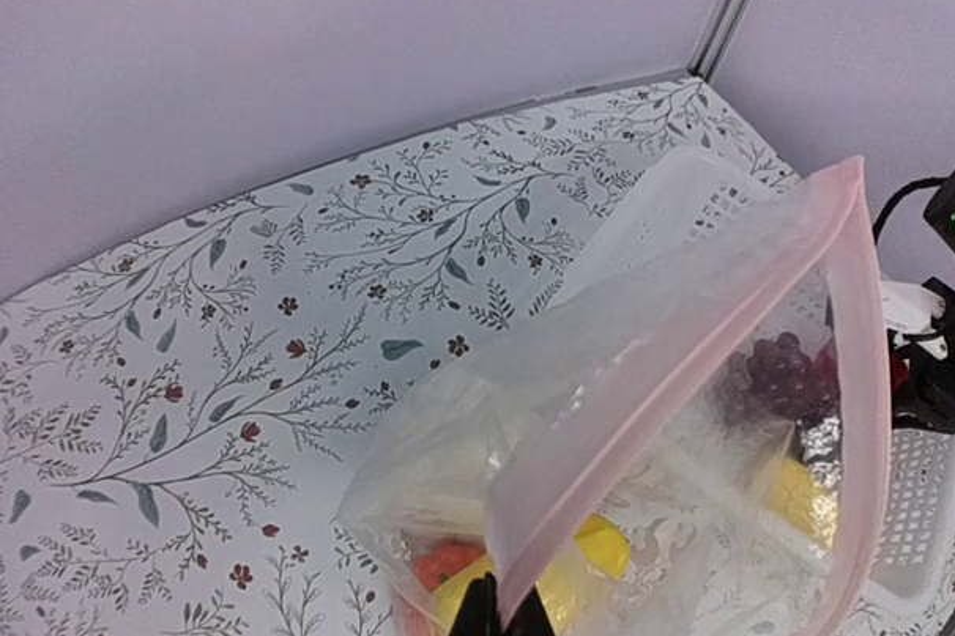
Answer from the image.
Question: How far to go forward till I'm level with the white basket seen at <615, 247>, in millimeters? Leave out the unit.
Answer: 281

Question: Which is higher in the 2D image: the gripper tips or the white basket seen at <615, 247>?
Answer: the white basket seen at <615, 247>

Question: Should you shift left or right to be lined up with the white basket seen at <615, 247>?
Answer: right

